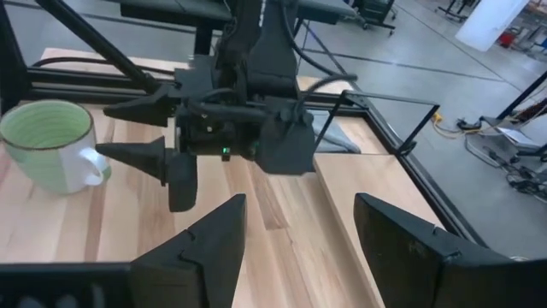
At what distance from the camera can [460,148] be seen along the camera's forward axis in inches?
103.29

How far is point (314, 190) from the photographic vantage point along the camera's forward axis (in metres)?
0.51

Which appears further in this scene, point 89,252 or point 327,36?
point 327,36

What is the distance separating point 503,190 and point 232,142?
283.6cm

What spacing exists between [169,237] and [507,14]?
21.219ft

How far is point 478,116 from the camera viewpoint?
3235 millimetres

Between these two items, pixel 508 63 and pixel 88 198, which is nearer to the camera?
pixel 88 198

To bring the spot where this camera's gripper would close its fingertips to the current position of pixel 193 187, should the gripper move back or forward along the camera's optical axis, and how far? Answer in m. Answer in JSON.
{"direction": "forward", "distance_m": 0.171}

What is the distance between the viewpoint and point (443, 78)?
12.624ft

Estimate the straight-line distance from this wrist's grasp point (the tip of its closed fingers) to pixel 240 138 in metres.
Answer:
0.21

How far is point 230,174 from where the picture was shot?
0.48 metres

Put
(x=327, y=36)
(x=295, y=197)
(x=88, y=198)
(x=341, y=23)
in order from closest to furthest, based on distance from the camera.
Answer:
(x=88, y=198), (x=295, y=197), (x=327, y=36), (x=341, y=23)

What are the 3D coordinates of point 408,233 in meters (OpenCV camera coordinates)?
(0.034, 0.020, 0.070)

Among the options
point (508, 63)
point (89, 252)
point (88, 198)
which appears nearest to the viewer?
point (89, 252)

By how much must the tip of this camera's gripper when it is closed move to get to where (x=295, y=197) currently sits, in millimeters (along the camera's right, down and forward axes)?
(26, 54, 376)

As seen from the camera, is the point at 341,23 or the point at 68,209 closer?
the point at 68,209

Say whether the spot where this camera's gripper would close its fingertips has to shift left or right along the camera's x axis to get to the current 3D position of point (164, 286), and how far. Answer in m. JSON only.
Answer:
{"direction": "left", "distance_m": 0.029}

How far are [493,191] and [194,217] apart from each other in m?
2.69

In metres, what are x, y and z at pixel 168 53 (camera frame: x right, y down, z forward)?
(-0.919, -0.889, 2.403)

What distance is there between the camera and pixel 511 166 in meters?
2.58

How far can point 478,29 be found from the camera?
16.322 feet

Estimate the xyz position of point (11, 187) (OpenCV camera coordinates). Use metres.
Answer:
(-0.343, 0.042, 0.357)

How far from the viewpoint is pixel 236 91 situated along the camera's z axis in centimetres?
27.2

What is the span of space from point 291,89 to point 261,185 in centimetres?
23.3

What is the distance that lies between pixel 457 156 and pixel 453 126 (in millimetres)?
545

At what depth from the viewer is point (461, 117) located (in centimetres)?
310.1

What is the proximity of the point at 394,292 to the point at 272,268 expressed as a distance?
33.0 centimetres
